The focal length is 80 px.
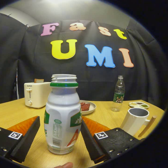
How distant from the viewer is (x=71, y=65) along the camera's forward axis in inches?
31.04

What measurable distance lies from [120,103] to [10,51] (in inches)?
45.56

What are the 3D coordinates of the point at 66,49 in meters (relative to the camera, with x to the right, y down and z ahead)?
(-0.176, -0.464, 0.785)

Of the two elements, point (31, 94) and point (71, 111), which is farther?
point (31, 94)

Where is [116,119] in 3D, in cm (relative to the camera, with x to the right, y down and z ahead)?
(16.0, 17.5, 29.3)

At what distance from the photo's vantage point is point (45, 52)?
74.9 centimetres

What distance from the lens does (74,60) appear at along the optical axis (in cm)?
79.2

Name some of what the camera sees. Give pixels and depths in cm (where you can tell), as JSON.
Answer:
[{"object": "clear water bottle", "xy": [118, 94]}, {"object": "cream toaster", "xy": [36, 94], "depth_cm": 33.6}, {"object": "white plastic bottle", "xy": [62, 116], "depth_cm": 8.8}, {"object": "white cup", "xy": [136, 120]}]

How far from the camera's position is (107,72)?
82.7 centimetres

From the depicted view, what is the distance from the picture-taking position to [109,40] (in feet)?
2.734

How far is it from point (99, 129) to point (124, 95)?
35.29 inches

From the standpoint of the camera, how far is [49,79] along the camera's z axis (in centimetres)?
75.4

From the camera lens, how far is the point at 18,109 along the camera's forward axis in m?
0.269

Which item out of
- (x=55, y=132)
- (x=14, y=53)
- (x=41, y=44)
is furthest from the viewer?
(x=41, y=44)

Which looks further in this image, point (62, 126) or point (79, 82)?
point (79, 82)

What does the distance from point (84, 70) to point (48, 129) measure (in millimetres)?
754

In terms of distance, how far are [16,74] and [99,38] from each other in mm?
1173

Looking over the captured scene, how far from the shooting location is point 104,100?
828 mm
